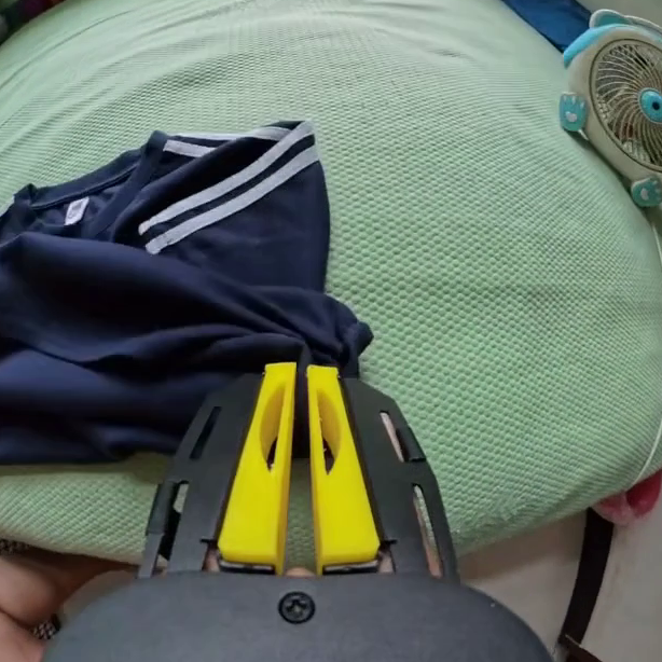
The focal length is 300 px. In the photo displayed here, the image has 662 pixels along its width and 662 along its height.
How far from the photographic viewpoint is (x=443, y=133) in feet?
0.983

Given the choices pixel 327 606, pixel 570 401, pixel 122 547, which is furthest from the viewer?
pixel 570 401

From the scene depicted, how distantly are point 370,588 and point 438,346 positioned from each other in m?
0.225

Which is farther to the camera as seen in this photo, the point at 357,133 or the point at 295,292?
the point at 357,133

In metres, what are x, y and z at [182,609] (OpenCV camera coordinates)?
(-0.027, 0.049, 0.035)

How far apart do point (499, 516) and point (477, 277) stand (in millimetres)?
235

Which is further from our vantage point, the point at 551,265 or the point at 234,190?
the point at 551,265

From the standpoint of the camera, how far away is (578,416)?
25.9cm

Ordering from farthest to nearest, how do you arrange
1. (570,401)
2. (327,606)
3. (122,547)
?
1. (570,401)
2. (122,547)
3. (327,606)

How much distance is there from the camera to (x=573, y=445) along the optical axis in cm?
25.1

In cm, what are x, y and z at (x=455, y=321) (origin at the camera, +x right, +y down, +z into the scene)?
(11.0, -1.0, 25.6)

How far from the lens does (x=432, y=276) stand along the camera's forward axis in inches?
10.25

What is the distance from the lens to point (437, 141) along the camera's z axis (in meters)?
0.295

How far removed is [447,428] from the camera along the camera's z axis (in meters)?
0.232

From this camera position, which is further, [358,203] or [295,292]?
[358,203]

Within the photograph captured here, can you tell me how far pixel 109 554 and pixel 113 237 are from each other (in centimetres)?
30.6

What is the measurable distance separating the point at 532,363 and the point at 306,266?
0.762ft

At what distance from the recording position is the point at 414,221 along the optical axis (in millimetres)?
268

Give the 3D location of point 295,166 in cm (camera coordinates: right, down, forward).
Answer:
(-2.8, -14.3, 24.4)

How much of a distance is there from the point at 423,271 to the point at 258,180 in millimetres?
164

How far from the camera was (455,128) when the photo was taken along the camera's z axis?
305 millimetres

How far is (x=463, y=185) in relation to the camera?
285 millimetres

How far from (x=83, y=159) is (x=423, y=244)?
1.285 feet
